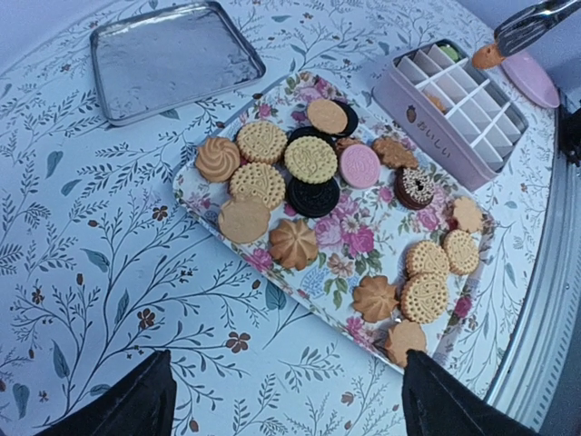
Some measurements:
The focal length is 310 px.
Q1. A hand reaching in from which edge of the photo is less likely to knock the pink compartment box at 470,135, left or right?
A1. Left.

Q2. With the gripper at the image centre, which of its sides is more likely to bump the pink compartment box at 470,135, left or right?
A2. Right.

